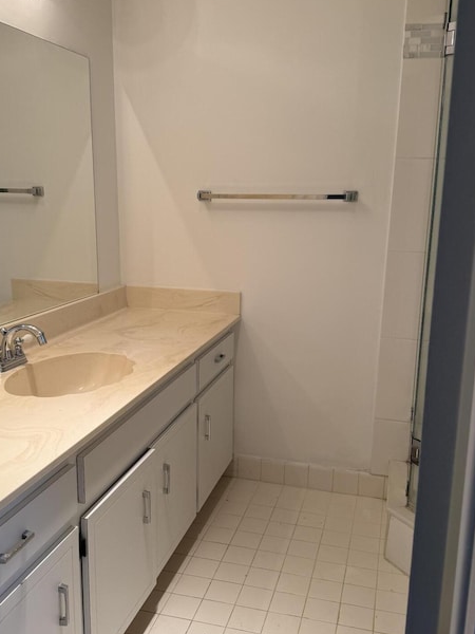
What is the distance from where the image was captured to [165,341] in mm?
2295

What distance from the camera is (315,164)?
2623 mm

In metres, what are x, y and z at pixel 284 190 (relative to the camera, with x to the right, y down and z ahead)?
(0.20, -0.54, 2.67)

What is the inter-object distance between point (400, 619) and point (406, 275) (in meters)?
1.31

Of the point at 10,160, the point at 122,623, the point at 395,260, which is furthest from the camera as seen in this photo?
the point at 395,260

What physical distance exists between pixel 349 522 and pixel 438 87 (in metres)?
1.80

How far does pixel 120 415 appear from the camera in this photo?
1618mm

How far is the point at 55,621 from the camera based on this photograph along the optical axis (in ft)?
4.55

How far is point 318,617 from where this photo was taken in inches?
81.1

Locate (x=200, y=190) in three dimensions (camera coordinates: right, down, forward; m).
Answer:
(-0.16, -0.55, 2.75)

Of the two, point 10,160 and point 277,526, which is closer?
point 10,160

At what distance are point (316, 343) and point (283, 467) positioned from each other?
63 centimetres

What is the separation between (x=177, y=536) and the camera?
221 cm

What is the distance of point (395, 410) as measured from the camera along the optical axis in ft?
8.97

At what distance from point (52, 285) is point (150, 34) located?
1.16 m

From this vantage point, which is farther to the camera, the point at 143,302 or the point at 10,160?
the point at 143,302

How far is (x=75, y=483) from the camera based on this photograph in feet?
4.77

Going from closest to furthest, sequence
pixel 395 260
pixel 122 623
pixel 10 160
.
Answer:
pixel 122 623 → pixel 10 160 → pixel 395 260

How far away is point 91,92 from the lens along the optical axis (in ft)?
8.43

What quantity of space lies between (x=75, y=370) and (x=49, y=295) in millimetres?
402

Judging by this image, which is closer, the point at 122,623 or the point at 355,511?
the point at 122,623

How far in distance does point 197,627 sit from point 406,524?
856 millimetres

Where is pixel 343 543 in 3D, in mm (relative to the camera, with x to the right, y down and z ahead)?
(428, 915, 2505)
